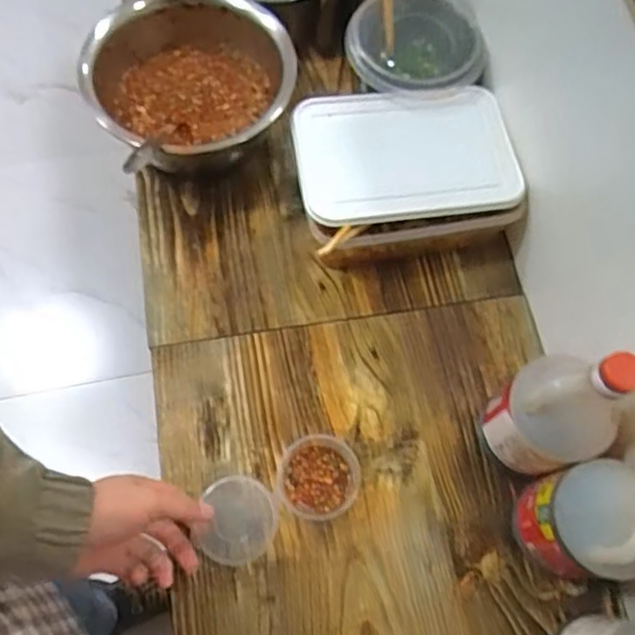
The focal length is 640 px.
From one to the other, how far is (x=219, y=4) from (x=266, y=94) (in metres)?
0.108

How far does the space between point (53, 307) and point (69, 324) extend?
0.053 m

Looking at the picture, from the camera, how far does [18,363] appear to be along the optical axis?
5.048 feet

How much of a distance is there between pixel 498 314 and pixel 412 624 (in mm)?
313

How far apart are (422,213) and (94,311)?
1094 millimetres

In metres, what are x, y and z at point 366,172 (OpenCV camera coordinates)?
(0.050, -0.147, 0.648)

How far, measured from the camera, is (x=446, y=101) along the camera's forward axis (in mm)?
676

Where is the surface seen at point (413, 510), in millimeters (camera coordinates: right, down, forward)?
(90, 182, 601)

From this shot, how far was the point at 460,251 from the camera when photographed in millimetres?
697

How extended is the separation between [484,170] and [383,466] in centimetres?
31.1

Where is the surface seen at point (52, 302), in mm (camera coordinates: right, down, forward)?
(-628, -36, 1514)

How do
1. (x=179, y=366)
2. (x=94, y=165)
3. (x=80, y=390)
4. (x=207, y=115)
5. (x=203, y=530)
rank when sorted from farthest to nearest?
(x=94, y=165), (x=80, y=390), (x=207, y=115), (x=179, y=366), (x=203, y=530)

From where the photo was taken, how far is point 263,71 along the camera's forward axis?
75.8 centimetres

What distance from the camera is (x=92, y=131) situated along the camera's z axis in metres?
1.609

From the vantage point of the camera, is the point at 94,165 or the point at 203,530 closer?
the point at 203,530

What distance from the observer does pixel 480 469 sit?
0.614 meters

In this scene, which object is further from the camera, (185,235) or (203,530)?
(185,235)

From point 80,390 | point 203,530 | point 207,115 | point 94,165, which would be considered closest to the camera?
point 203,530

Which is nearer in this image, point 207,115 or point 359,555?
point 359,555

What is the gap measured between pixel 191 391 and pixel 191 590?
0.605ft

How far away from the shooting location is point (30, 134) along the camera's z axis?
65.12 inches

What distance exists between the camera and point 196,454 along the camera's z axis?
2.018 ft

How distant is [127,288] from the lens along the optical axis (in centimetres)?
152.4
